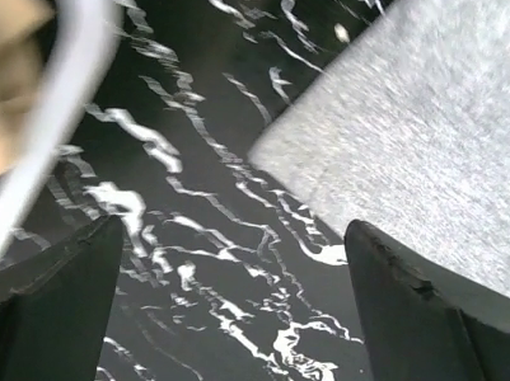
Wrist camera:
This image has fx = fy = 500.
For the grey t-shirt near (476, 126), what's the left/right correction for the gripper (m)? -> Looks like 0.11 metres to the right.
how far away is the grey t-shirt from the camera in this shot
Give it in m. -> The grey t-shirt sits about 0.22 metres away.
